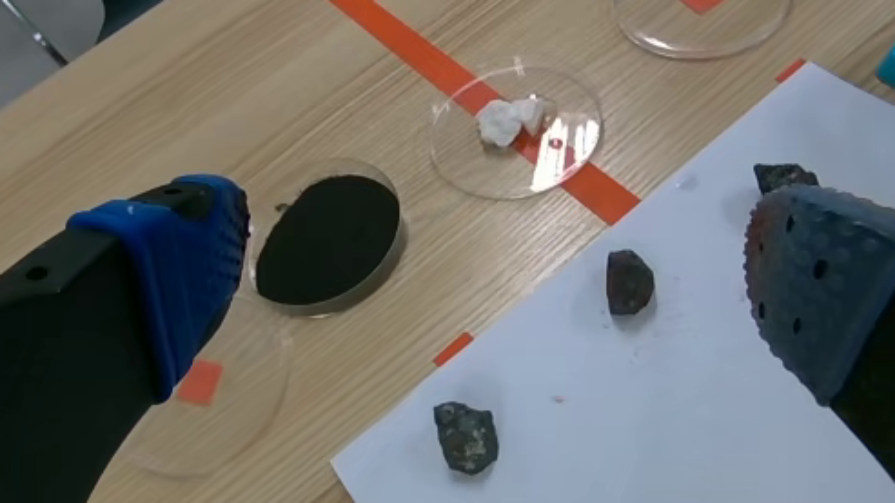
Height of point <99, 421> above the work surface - 211 mm
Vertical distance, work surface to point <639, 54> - 0 mm
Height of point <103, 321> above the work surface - 219 mm
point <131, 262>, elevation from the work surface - 219 mm
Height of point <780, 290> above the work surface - 184 mm
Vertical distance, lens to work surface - 286 mm
